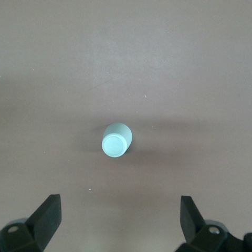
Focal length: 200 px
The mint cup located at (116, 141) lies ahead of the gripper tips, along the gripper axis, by 287 mm.
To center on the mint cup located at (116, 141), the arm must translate left.
